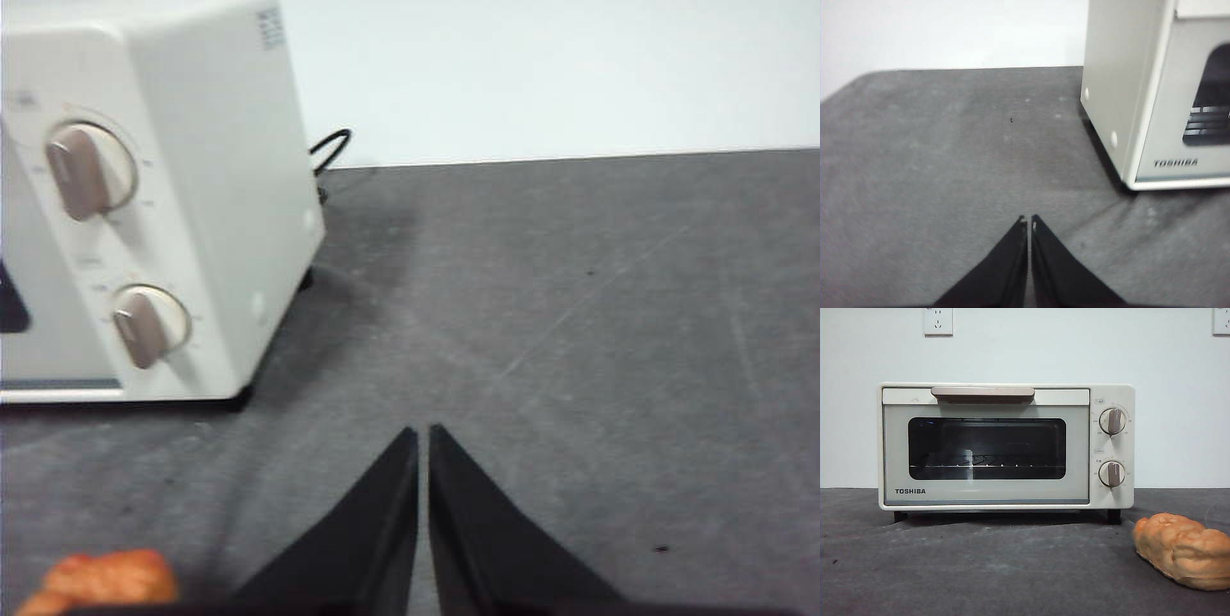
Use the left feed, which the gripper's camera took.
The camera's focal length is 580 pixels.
Prompt: How much must you move, and which ways, to put your fingers on the bread at (101, 585)? Answer in a sentence.
Response: Expressed in the hand's own frame, the displacement to the bread at (101, 585) is 11.5 centimeters to the left, 9.6 centimeters down and 5.3 centimeters forward.

